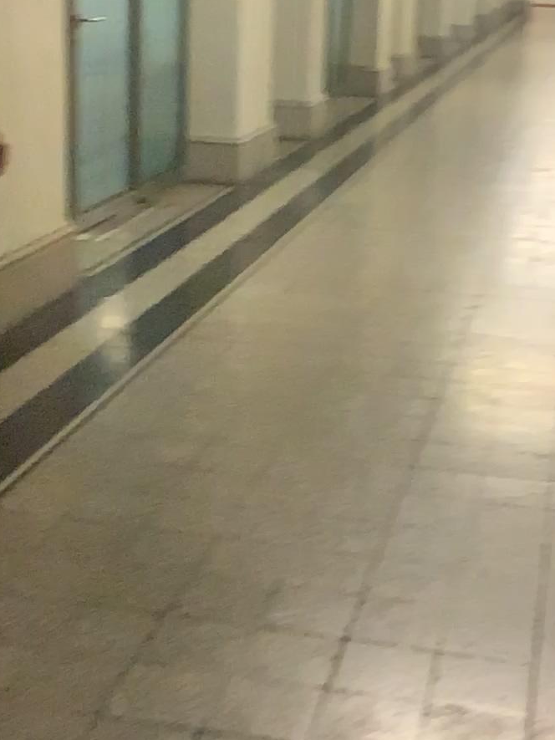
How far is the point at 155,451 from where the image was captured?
3876 millimetres

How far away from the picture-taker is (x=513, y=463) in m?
3.83

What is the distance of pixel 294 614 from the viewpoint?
298 cm

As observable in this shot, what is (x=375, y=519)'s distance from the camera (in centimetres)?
346

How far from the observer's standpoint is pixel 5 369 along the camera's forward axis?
14.5ft

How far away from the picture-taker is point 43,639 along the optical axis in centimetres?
286

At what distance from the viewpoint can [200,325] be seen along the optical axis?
4966 millimetres

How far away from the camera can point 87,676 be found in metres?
2.72

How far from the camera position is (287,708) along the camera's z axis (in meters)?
2.62
